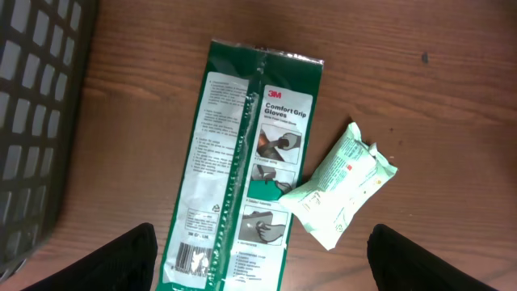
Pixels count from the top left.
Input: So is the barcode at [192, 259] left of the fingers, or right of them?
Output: left
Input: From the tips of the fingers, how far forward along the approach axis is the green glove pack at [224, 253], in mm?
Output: ~132 mm
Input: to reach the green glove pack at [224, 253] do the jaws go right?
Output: no
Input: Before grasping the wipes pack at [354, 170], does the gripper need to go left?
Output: no
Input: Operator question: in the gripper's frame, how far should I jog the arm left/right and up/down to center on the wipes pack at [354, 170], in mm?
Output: right by 102 mm and down by 78 mm
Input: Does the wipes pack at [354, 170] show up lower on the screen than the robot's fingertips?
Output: no
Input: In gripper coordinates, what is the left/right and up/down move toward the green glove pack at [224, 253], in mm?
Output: left by 38 mm and down by 156 mm
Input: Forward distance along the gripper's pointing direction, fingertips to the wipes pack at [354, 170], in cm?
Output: ~17.5 cm
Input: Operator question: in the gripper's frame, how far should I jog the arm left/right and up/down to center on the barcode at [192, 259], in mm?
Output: left by 72 mm and down by 158 mm
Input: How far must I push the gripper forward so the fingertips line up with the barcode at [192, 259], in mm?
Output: ~126 mm
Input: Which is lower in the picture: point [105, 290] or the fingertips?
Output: point [105, 290]
